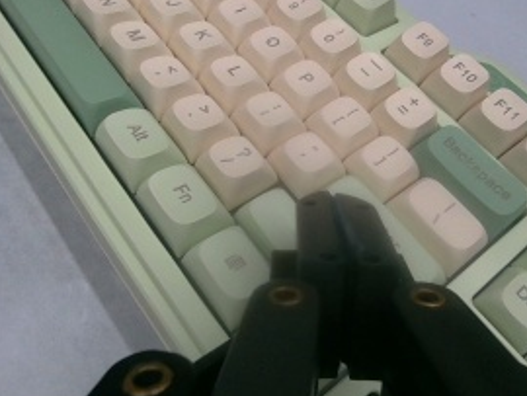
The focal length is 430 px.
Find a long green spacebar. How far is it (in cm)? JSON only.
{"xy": [96, 94], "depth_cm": 12.1}
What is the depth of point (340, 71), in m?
0.142
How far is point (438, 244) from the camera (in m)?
0.116
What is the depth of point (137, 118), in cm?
12.0
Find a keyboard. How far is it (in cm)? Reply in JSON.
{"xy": [215, 100], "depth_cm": 13.3}
